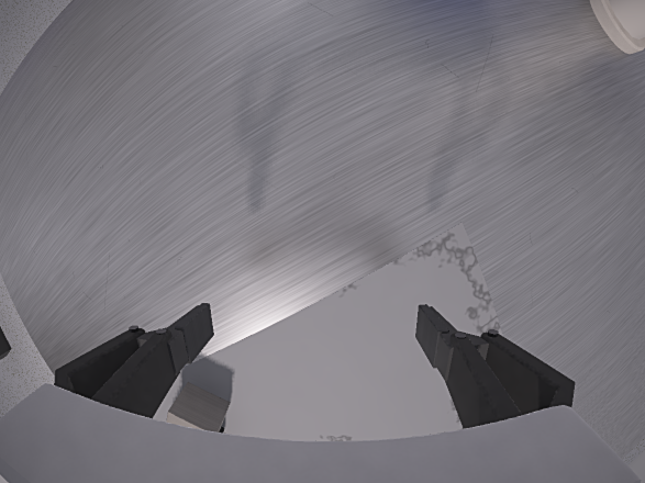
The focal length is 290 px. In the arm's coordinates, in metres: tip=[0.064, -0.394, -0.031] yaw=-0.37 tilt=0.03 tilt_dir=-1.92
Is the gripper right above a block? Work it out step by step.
Block: at (198, 410)
Spot straight below the gripper: (317, 285)
Error right in the image ≈ -0.100 m
Error up in the image ≈ -0.103 m
Image right, in the arm's axes = (cos(yaw), sin(yaw)) = (cos(-0.37), sin(-0.37)) = (0.932, -0.362)
Image up, in the arm's axes = (-sin(yaw), cos(yaw)) = (0.362, 0.932)
Move = error right · image right + error up · image up = -0.100 · (0.932, -0.362) + (-0.103) · (0.362, 0.932) = (-0.130, -0.060) m
Goal = tip + move = (0.064, -0.394) + (-0.130, -0.060) = (-0.066, -0.454) m
Length of the move = √((-0.130)² + (-0.060)²) = 0.143 m
Lined up (within 0.02 m)? 0.143 ≥ 0.02, so no
